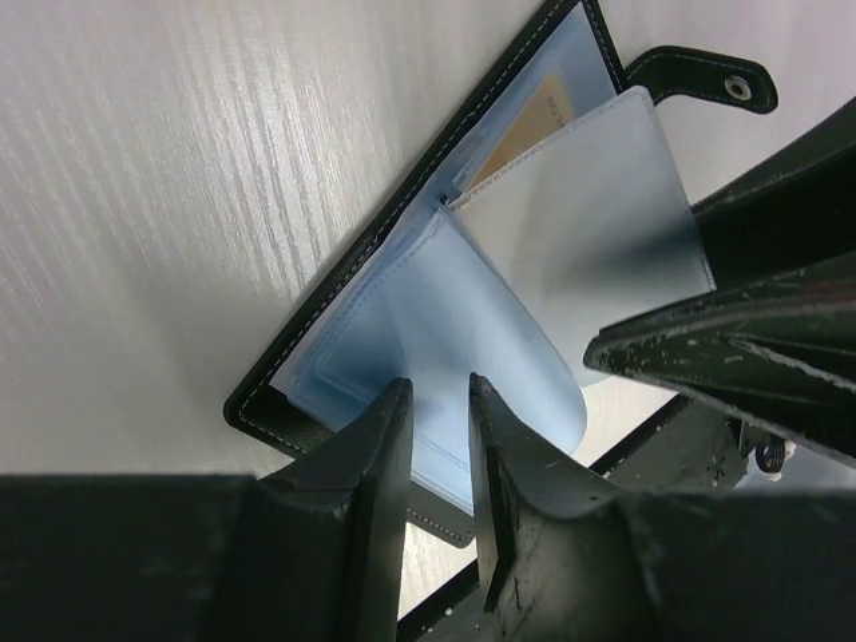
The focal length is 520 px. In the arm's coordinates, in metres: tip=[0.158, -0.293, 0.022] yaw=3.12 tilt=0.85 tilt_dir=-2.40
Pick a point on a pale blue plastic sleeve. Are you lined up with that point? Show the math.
Pale blue plastic sleeve: at (442, 321)
Going straight down, the gripper lands at: (433, 386)
Offset right in the image ≈ 0.003 m
Offset up in the image ≈ 0.019 m
Image right, in the arm's axes = (cos(yaw), sin(yaw)) = (cos(3.12), sin(3.12)) = (-1.000, 0.022)
Image up, in the arm's axes = (-sin(yaw), cos(yaw)) = (-0.022, -1.000)
Move = offset right × image right + offset up × image up = 0.003 × (-1.000, 0.022) + 0.019 × (-0.022, -1.000) = (-0.003, -0.019) m
Target = tip + move = (0.158, -0.293) + (-0.003, -0.019) = (0.155, -0.312) m
Distance to move = √((-0.003)² + (-0.019)²) = 0.019 m
Lined up (within 0.02 m)? 0.019 < 0.02, so yes
